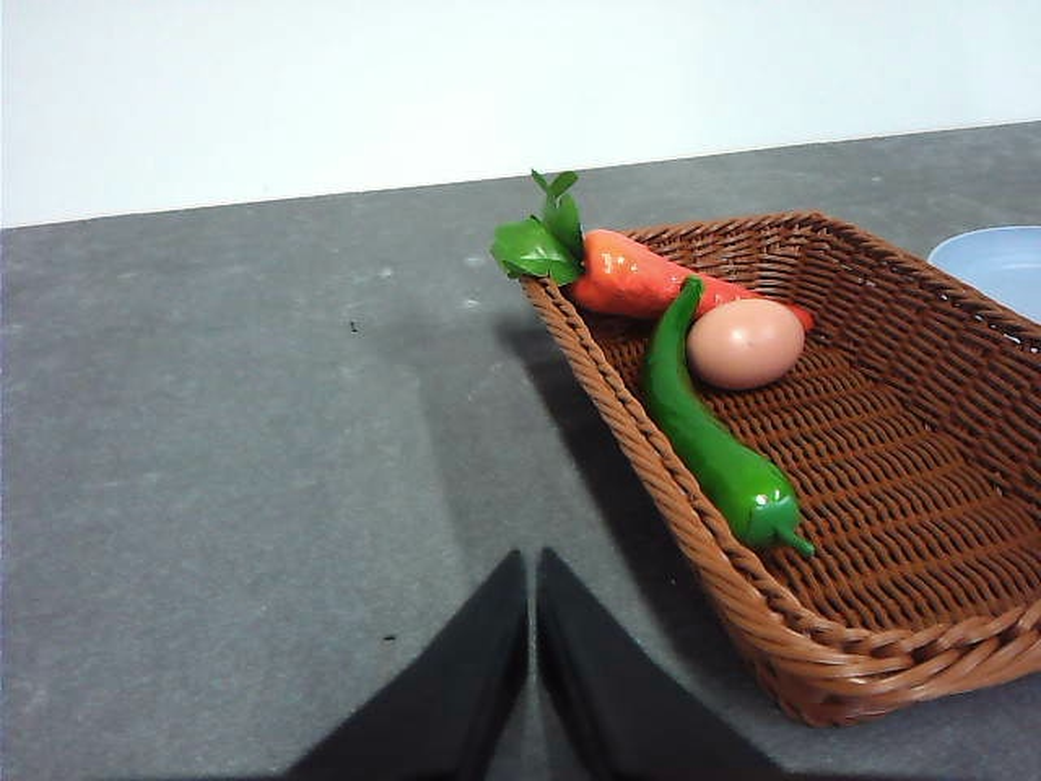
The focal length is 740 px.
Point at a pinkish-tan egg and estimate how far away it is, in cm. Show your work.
Pixel: (747, 342)
Endpoints: (689, 353), (804, 334)
Apparent span = √((804 - 689)² + (353 - 334)²) = 117 px
Real span ≈ 5.7 cm
Depth = focal length × real span / apparent span = 740 × 5.7 / 117 = 36.1 cm
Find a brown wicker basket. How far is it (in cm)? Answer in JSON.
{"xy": [911, 490], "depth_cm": 31.1}
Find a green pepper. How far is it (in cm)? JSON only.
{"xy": [708, 430], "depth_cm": 29.3}
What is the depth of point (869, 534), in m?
0.290
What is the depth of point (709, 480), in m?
0.270
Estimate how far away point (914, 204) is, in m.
0.643
